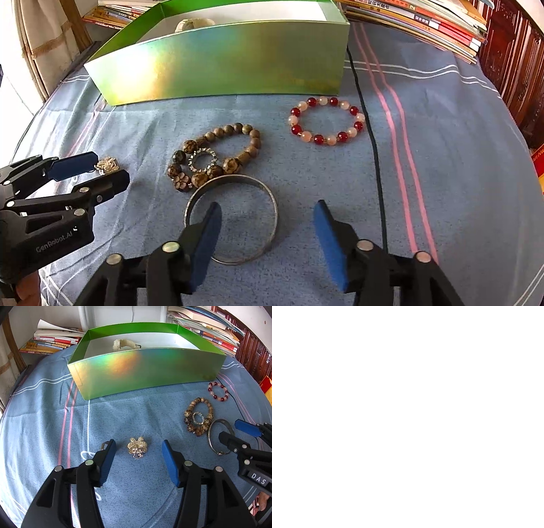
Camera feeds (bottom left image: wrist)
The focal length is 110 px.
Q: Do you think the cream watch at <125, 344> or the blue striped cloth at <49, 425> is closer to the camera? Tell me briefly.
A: Pretty sure it's the blue striped cloth.
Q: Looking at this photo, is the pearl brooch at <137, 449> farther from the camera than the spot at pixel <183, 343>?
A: Nope
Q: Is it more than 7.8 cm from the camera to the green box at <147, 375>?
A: Yep
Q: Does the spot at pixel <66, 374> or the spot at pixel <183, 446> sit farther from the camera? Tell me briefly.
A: The spot at pixel <66, 374>, by depth.
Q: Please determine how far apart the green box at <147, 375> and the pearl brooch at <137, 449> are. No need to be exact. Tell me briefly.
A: That's roughly 10 cm.
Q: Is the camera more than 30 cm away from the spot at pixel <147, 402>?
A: Nope
